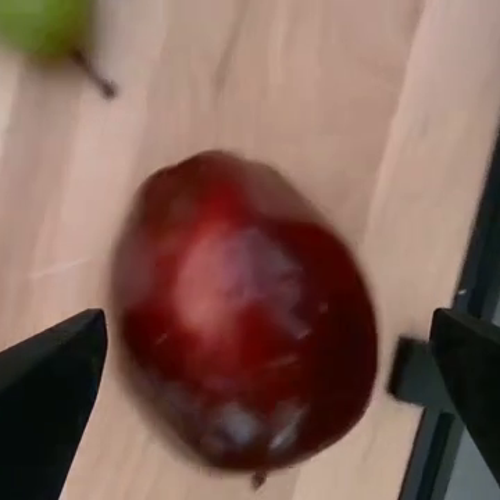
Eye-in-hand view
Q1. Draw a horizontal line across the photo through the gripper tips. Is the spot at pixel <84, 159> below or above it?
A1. In the photo, the spot at pixel <84, 159> is above the gripper tips.

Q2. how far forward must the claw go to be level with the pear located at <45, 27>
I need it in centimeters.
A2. I'd say 5.9 cm.

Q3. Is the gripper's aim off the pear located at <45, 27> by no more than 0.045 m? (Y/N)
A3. N

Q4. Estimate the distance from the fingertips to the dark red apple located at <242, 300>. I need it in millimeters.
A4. 12 mm in a straight line.

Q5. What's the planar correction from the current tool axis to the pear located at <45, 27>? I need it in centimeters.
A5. Move the gripper 6.7 cm left and 7.4 cm up.

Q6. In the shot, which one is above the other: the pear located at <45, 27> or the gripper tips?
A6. In the shot, the pear located at <45, 27> is above the gripper tips.

